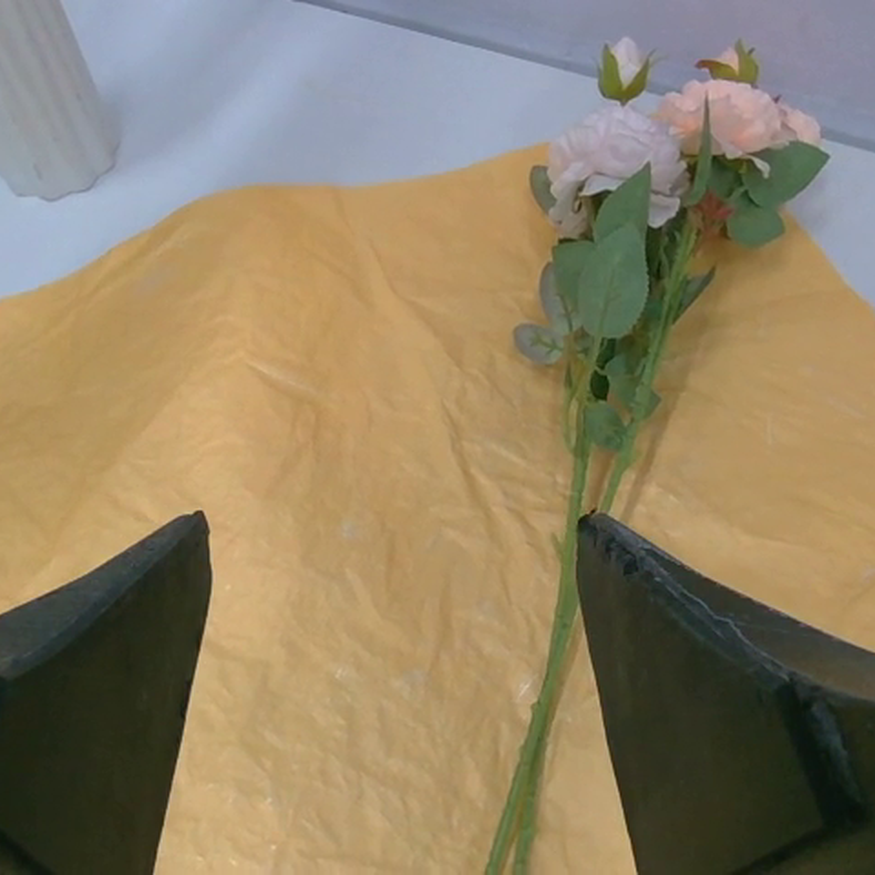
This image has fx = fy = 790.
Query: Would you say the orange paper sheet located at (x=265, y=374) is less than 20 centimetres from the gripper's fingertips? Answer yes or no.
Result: No.
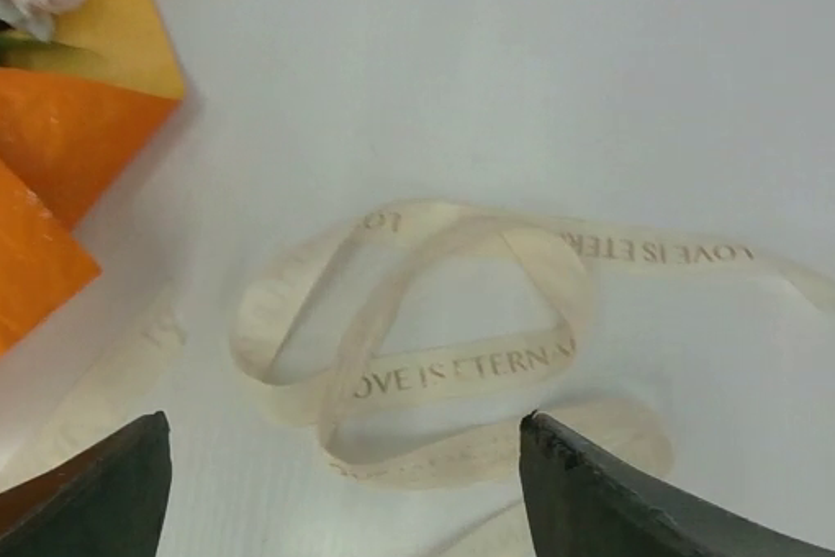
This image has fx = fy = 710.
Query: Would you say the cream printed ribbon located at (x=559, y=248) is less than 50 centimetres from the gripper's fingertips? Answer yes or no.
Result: Yes.
